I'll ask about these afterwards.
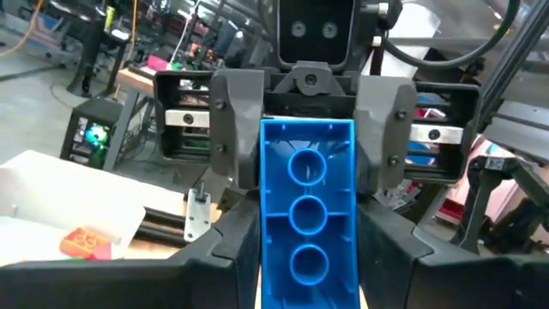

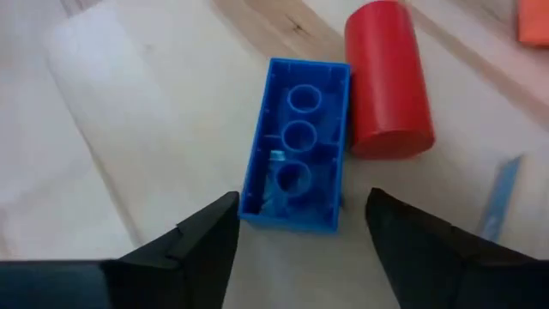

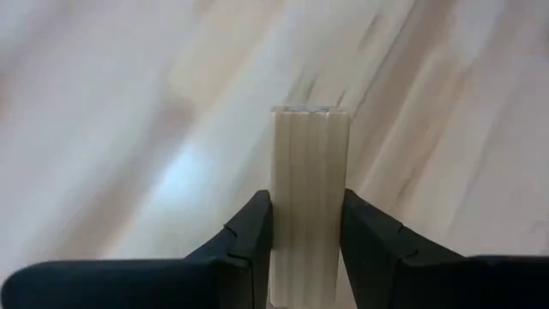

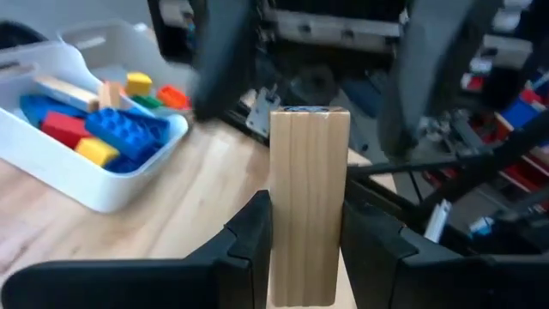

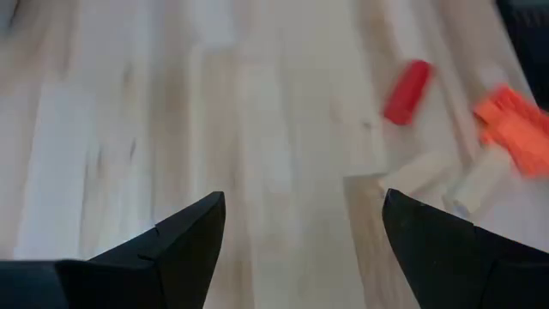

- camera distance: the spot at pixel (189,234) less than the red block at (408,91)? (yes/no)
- Yes.
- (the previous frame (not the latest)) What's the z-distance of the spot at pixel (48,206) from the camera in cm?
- Roughly 29.1 cm from the viewpoint.
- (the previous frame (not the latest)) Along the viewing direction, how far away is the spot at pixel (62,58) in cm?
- Somewhere near 35.0 cm.
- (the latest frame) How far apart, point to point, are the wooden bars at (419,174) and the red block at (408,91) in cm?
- Roughly 7.9 cm in a straight line.
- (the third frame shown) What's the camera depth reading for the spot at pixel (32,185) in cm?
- Around 17.1 cm.
